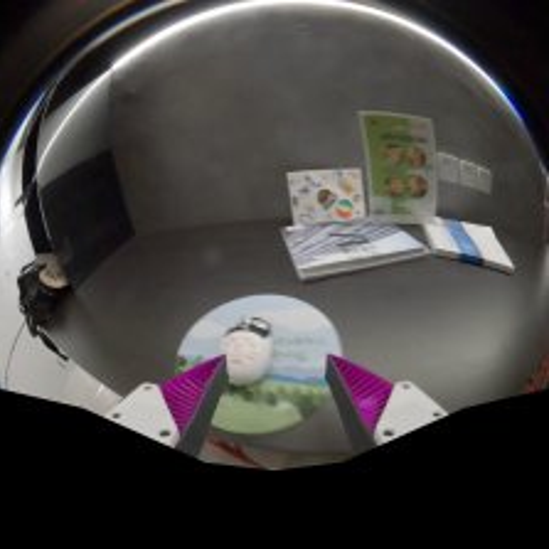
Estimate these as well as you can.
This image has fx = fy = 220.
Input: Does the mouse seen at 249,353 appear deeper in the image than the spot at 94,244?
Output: No
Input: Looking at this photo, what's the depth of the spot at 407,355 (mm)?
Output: About 220 mm.
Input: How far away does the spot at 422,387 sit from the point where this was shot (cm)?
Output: About 17.7 cm.
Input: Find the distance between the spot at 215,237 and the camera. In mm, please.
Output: Depth: 613 mm.
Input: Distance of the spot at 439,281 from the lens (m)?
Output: Somewhere near 0.319 m.
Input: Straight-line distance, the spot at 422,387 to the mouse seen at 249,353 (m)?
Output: Approximately 0.209 m.
